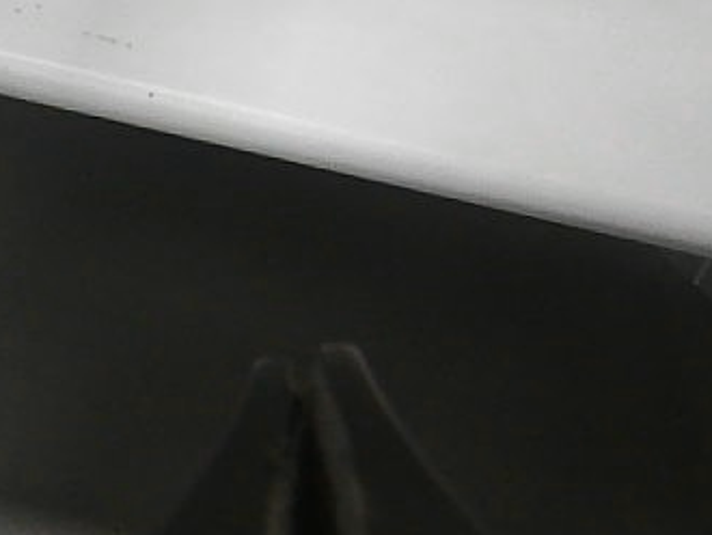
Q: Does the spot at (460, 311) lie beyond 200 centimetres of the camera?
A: no
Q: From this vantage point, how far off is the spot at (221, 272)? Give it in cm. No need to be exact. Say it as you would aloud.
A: one hundred fifteen centimetres
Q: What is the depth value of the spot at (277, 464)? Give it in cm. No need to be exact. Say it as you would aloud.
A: nine centimetres
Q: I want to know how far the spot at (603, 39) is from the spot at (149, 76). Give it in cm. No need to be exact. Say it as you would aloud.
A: eighteen centimetres
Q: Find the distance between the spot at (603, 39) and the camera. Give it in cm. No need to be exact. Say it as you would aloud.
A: forty-two centimetres
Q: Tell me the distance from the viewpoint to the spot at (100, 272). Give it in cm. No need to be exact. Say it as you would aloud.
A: one hundred fourteen centimetres
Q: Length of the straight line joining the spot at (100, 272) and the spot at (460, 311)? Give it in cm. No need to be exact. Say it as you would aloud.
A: thirty-nine centimetres
